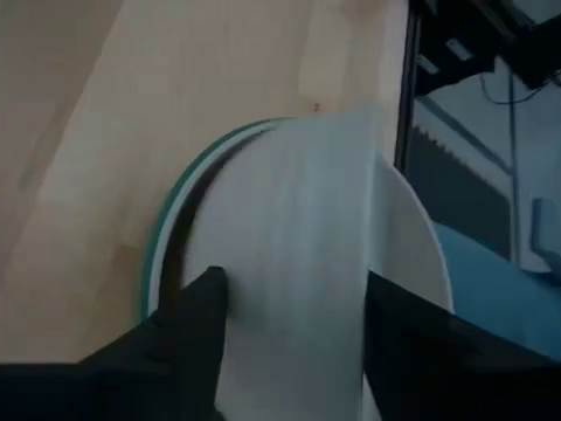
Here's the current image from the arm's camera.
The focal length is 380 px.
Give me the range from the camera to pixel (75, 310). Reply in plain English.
About 17.1 cm from the camera.
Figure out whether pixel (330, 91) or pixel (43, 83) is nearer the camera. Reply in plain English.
Pixel (43, 83) is the nearer one.
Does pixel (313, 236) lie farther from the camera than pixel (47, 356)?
no
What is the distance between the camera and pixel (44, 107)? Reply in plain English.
Maybe 17.8 cm.
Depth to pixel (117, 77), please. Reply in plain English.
20.3 cm.
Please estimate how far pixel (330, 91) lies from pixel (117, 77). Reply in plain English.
About 16.8 cm, straight-line.
